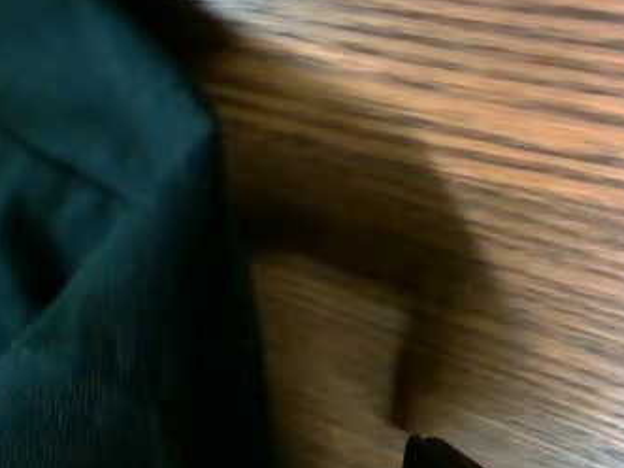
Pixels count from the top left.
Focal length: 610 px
> Roughly how far is the surface at <278, 174> from the surface at <506, 189> in the actual scene?
roughly 1.3 in
> Work out how far the surface at <506, 189> is from the camera's viewpoint.
roughly 3.5 in
> Work out how far the surface at <185, 34> is from the camera's viewpoint.
roughly 3.7 in
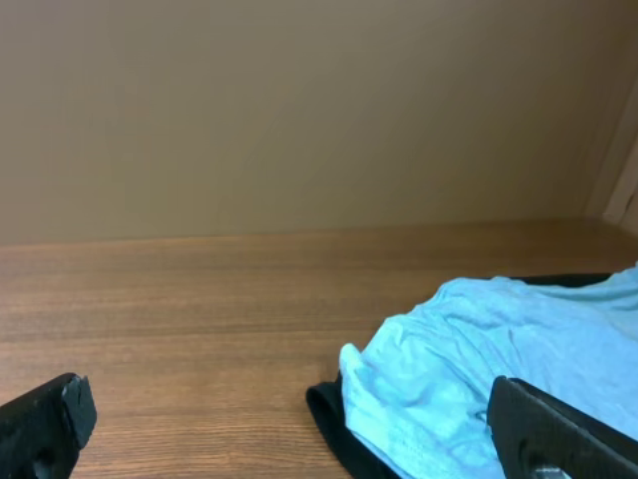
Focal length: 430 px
> Roughly how far is the surface at <317, 176> from the shirt at <534, 359> in the actual scene?
roughly 13.7 in
> Work out how far the shirt at <534, 359> is from the camera's viewpoint.
roughly 15.1 in
> Work out how far the surface at <423, 57> is from the camera's viewpoint.
roughly 21.5 in
